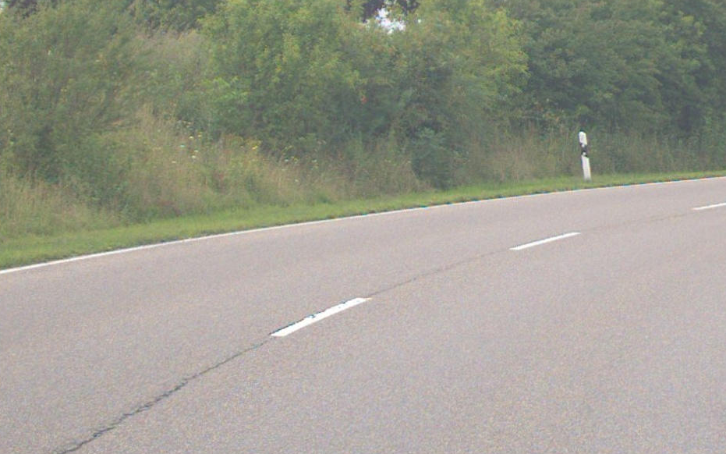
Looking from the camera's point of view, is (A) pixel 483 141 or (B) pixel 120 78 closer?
(B) pixel 120 78

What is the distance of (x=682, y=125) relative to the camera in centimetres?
6532

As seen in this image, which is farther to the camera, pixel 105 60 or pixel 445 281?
pixel 105 60

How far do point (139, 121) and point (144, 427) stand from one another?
2493 cm

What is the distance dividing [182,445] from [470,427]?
1588 millimetres

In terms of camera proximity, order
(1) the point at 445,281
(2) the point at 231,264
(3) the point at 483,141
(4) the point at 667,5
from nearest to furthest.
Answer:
(1) the point at 445,281
(2) the point at 231,264
(3) the point at 483,141
(4) the point at 667,5

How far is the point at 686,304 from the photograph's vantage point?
2185 centimetres

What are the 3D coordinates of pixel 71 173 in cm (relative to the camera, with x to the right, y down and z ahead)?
(-398, -73, 3672)

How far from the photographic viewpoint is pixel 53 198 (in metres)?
34.8

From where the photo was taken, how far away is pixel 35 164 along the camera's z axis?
36.5 m

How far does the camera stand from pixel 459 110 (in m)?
50.2

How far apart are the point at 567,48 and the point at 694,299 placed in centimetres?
3559

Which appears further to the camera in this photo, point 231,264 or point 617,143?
point 617,143

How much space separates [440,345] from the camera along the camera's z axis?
17934mm

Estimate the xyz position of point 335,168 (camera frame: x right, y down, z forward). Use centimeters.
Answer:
(-48, -100, 4595)

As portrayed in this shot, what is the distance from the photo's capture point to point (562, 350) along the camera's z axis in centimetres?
1761

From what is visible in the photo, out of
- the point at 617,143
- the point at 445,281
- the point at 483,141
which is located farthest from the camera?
the point at 617,143

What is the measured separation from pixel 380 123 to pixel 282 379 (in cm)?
3352

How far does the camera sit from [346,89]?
152 feet

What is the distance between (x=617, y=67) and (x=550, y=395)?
147 ft

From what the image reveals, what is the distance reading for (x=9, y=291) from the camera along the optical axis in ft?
73.0

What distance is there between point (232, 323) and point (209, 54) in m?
27.7

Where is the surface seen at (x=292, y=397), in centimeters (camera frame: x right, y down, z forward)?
(-39, 93, 1476)
